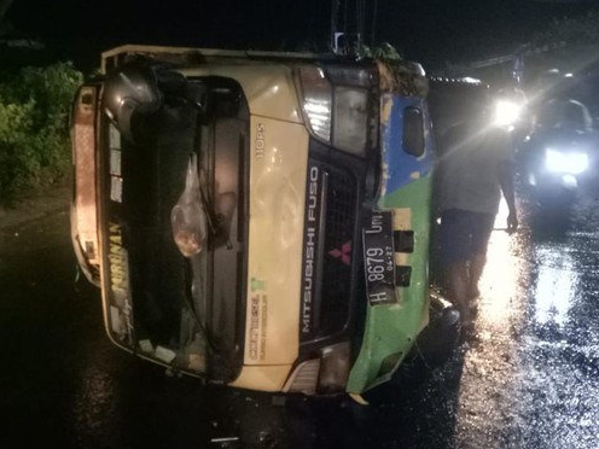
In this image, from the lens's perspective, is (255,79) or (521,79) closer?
(255,79)

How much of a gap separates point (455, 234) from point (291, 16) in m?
16.6

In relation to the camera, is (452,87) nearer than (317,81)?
No

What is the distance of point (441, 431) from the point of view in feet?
13.3

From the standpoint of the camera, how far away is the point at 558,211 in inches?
419

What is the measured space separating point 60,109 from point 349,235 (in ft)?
25.7

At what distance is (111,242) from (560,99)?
39.3ft

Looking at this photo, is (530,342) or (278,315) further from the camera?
(530,342)

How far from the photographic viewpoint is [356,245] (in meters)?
3.71

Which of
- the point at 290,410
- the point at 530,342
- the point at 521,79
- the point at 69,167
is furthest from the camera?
the point at 521,79

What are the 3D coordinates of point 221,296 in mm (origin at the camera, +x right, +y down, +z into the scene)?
(-379, 349, 3601)

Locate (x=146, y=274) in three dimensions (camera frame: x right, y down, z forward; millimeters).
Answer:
(-777, 255, 3753)

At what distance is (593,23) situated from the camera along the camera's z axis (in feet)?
95.7

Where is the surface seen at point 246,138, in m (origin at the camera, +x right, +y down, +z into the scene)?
(-0.25, -0.40, 3.47)

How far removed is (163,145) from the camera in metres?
3.59

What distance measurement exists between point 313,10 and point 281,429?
18373 mm

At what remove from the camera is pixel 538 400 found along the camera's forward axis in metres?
4.48

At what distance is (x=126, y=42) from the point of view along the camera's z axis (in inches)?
827

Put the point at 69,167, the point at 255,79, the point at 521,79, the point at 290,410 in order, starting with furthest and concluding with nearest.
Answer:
the point at 521,79, the point at 69,167, the point at 290,410, the point at 255,79

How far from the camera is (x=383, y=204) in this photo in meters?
3.74

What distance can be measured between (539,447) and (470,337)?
163cm

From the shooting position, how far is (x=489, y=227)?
5.66m

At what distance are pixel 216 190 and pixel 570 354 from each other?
3.04m
